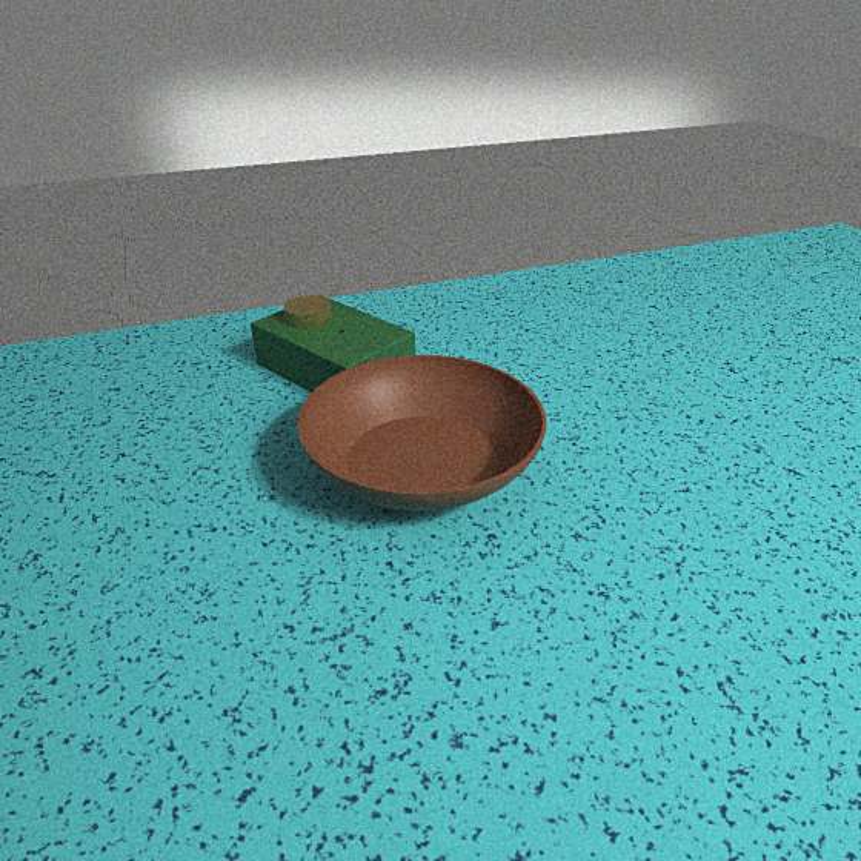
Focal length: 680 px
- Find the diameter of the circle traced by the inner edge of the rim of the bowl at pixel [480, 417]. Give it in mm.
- 101 millimetres
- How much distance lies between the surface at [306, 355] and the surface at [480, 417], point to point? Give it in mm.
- 94 millimetres
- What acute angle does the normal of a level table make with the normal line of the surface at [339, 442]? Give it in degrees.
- 42 deg
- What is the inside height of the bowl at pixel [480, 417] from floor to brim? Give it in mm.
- 23 millimetres
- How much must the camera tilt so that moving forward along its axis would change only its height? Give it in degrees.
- 55 deg
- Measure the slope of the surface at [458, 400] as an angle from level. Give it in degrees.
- 45 deg
